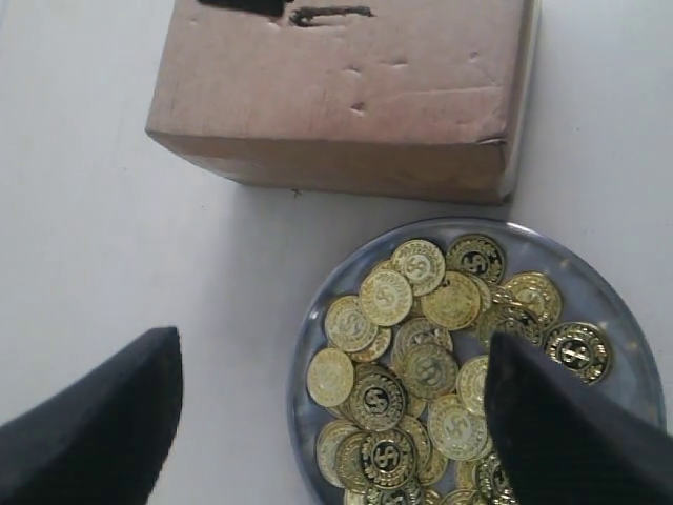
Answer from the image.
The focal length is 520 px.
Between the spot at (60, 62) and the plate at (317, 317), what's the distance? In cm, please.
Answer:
37.1
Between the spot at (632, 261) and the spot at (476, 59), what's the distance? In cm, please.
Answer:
14.5
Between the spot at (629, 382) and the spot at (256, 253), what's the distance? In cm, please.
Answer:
24.0
